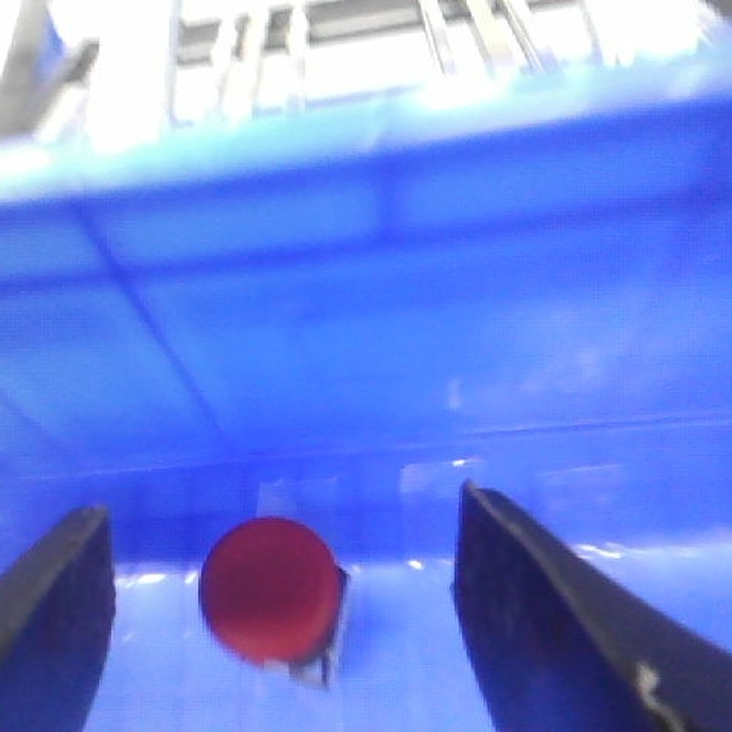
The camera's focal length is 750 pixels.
Relative to the camera, the red button at pixel column 270, row 578 sits at a depth of 0.202 metres.
In reality, the red button at pixel column 270, row 578 is 0.038 metres wide.
